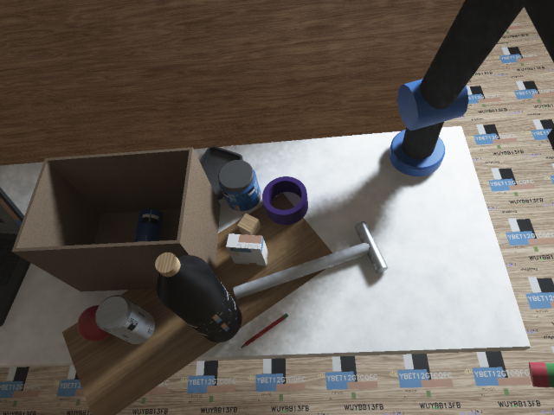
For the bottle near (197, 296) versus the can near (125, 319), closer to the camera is the bottle.
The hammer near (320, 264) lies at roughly 82.4 cm from the camera.
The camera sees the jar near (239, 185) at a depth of 85.6 cm.
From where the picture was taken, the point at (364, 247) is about 82.9 cm away.
